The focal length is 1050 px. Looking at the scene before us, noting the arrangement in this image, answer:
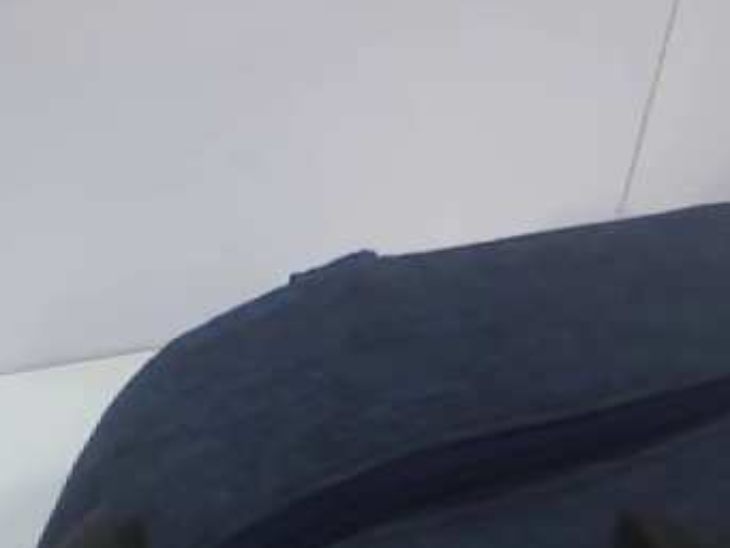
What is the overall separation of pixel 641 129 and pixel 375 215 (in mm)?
152

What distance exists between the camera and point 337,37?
446 millimetres

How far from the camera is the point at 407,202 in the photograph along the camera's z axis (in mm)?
502

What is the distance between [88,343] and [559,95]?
0.816 ft

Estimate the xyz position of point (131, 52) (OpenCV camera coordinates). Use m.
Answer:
(-0.091, -0.086, 0.413)

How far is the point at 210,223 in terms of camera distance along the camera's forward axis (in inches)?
18.21

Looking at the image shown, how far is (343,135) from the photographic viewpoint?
0.470 m

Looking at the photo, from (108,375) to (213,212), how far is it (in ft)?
0.273

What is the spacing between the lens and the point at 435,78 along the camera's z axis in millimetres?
475

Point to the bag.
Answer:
(572, 469)

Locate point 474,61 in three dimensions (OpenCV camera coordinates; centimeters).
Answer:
(4.9, -9.6, 47.9)

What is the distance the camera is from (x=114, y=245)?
17.63 inches

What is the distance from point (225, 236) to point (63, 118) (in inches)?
3.52

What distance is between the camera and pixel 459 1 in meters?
0.460

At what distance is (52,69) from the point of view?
0.404 metres
